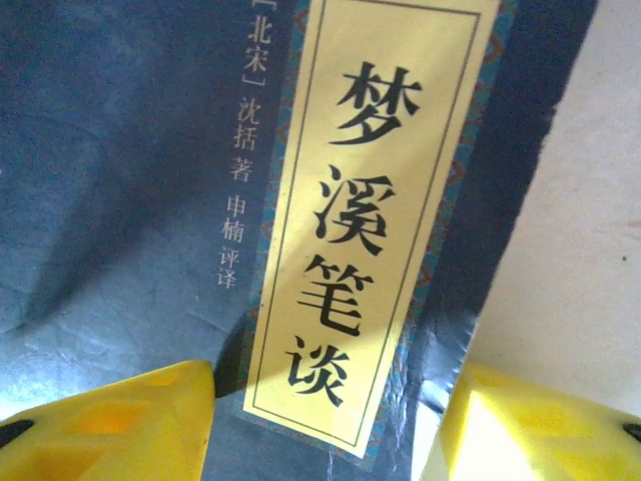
**Given the surface at (477, 16) and the surface at (244, 350), return the one farther from the camera. Return JSON.**
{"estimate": "surface at (244, 350)"}

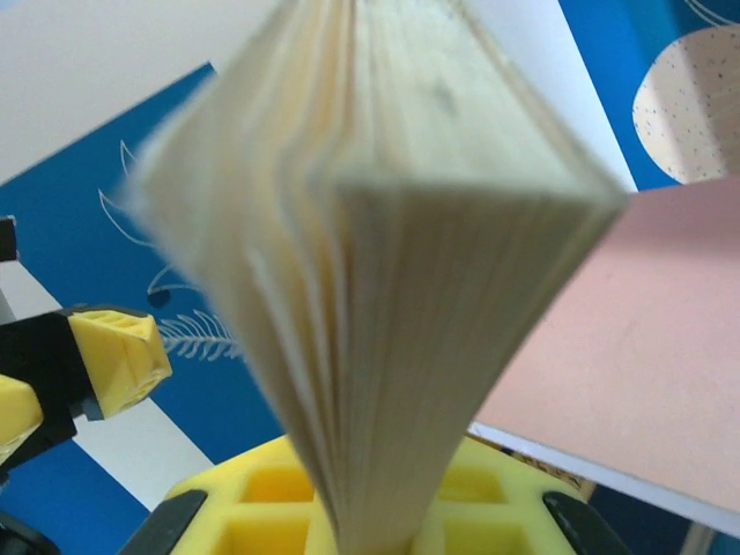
**Given the surface at (713, 269) and the surface at (579, 115), return the one farther from the camera. Return JSON.**
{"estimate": "surface at (579, 115)"}

